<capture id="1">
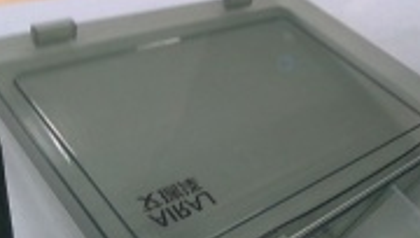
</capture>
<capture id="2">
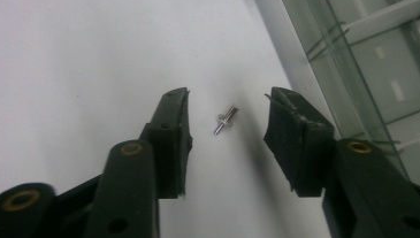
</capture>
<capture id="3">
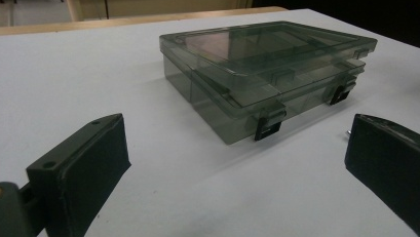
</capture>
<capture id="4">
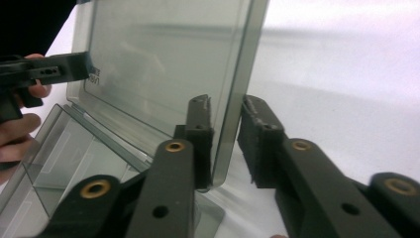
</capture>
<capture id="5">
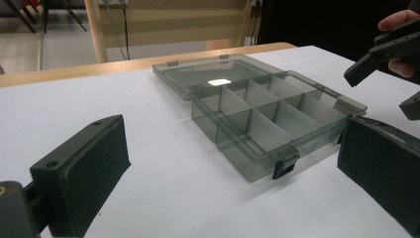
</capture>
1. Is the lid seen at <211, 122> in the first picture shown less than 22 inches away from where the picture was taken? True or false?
True
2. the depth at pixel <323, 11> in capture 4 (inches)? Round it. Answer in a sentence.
The depth is 6 inches.
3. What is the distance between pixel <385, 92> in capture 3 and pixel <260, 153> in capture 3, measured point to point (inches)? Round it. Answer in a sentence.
I get 9 inches.
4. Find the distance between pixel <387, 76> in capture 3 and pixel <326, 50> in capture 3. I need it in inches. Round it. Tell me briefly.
About 8 inches, straight-line.
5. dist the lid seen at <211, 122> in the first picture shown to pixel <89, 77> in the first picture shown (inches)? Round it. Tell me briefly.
Roughly 2 inches in a straight line.
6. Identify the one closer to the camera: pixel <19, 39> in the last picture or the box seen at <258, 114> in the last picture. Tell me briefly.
Closer: the box seen at <258, 114> in the last picture
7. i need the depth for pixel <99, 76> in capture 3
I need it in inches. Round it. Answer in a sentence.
It's about 10 inches away.
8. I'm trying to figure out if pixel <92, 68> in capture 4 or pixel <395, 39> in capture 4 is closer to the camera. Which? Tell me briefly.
Pixel <395, 39> in capture 4, I think.
